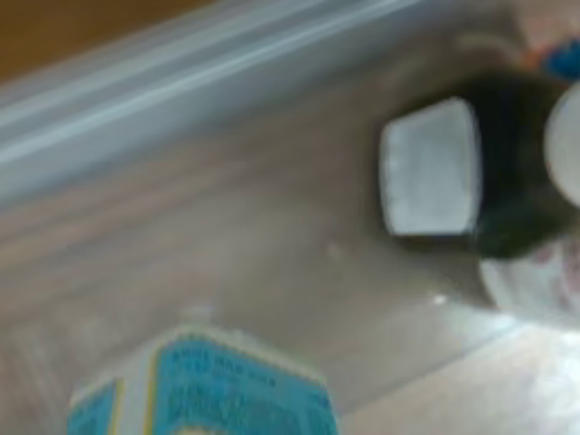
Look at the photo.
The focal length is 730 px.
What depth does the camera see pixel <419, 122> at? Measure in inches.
9.0 inches
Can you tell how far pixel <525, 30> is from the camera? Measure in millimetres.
278 millimetres
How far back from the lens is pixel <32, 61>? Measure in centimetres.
23.5 centimetres
